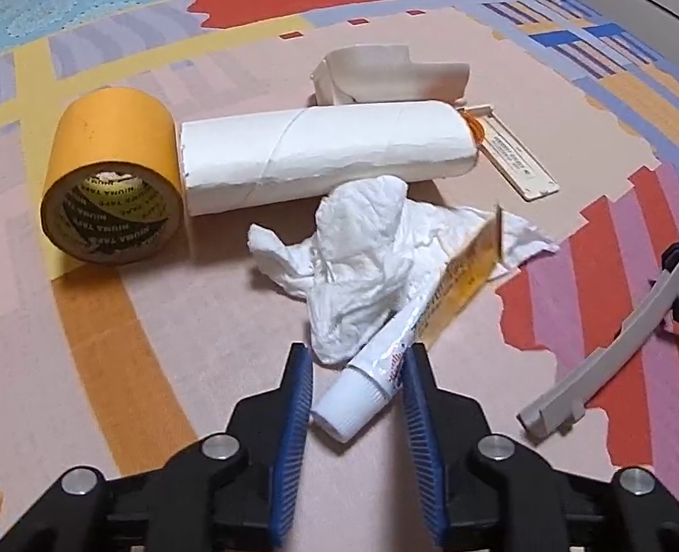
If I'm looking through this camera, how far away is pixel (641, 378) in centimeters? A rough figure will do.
It's 14 cm away.
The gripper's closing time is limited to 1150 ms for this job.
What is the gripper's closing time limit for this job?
1150 ms
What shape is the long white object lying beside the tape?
A cylinder
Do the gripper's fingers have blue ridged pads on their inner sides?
Yes, they do
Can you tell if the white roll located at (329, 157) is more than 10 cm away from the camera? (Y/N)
Y
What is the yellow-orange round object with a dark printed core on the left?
It is a roll of tape.
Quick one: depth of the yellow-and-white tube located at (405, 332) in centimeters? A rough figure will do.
The depth is 13 cm.
